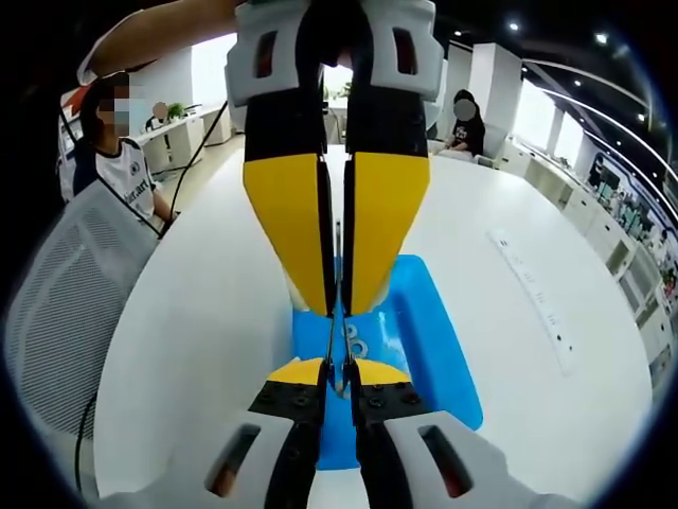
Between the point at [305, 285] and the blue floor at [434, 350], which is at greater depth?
the blue floor at [434, 350]

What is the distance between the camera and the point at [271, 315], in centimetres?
about 21.2 cm

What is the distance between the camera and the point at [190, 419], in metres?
about 0.121 m

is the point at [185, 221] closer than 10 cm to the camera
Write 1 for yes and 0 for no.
0

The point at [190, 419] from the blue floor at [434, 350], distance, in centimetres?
about 22.2 cm

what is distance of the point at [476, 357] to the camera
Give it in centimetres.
about 18.3 cm

